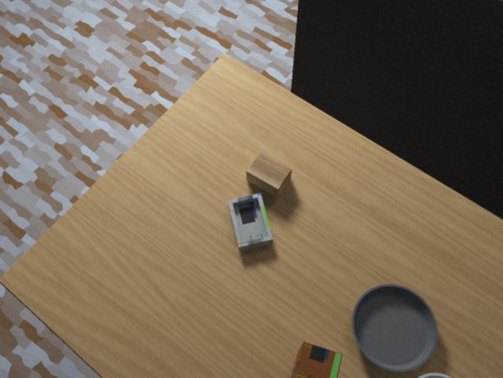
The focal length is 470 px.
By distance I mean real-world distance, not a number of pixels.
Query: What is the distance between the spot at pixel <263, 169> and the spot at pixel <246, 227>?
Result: 9.5 cm.
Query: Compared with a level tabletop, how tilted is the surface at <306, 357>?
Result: 0 deg.
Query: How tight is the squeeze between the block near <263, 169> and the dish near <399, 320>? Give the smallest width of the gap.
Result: 19.9 cm.
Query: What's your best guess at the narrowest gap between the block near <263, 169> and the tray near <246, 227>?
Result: 1.4 cm.
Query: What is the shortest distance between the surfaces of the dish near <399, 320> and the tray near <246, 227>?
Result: 15.1 cm.
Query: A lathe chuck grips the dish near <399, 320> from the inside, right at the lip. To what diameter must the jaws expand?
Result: 11.2 cm.
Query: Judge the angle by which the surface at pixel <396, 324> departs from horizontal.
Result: 0 deg.
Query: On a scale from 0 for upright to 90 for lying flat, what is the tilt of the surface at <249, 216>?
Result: 90 deg.
